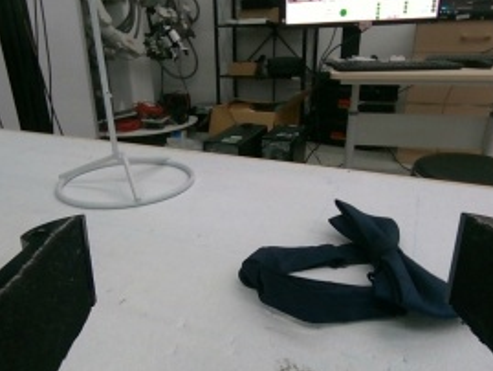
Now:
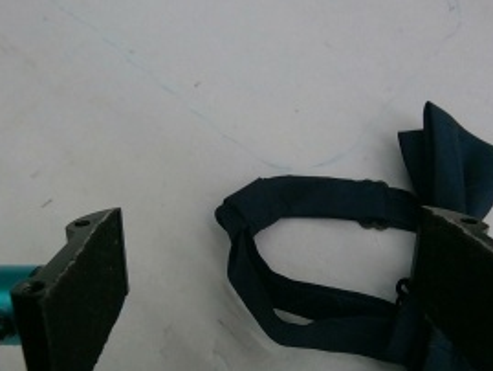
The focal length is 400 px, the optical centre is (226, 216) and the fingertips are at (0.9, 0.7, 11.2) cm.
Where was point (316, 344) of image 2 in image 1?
[339, 318]
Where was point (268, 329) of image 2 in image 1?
[304, 317]
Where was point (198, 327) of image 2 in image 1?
[255, 334]
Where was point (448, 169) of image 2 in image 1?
[368, 226]
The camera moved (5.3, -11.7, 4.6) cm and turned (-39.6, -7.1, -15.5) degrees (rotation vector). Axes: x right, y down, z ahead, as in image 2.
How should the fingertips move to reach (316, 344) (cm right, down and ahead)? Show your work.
Same point in image 1: (339, 318)
Lens distortion: small
Corrected for the turn = (339, 318) rotated by (39.6, 7.1, 15.5) degrees = (408, 67)
Shift in y = 67 - 344 = -277 px
Pixels from centre = 67 - 216 = -149 px
Depth = (focal length × move down - pixels from centre × move ahead) / shift = (400 × (-11.7) - (-149) × 4.6) / (-277) = (-4680 - (-685.4)) / (-277) = -3994.6 / (-277) = 14.4 cm
Right of the camera = (x - centre x) × depth / focal length = (316 - 226) × 14.4 / 400 = 3.2 cm
Down from the camera = (y - centre y) × depth / focal length = (344 - 216) × 14.4 / 400 = 4.6 cm
Offset = (right, down, depth) - fingertips = (3.2, 4.6, 14.4) - (0.9, 0.7, 11.2) = (2.3, 3.9, 3.2) cm
Between the fingers? no
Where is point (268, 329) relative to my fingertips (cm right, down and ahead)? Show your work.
Same point in image 1: (304, 317)
Lens distortion: small
Corrected for the turn = (304, 317) rotated by (39.6, 7.1, 15.5) degrees = (372, 56)
Shift in y = 56 - 329 = -273 px
Pixels from centre = 56 - 216 = -160 px
Depth = (focal length × move down - pixels from centre × move ahead) / shift = (400 × (-11.7) - (-160) × 4.6) / (-273) = (-4680 - (-736)) / (-273) = -3944 / (-273) = 14.4 cm
Right of the camera = (x - centre x) × depth / focal length = (268 - 226) × 14.4 / 400 = 1.5 cm
Down from the camera = (y - centre y) × depth / focal length = (329 - 216) × 14.4 / 400 = 4.1 cm
Offset = (right, down, depth) - fingertips = (1.5, 4.1, 14.4) - (0.9, 0.7, 11.2) = (0.6, 3.4, 3.2) cm
Between the fingers? no
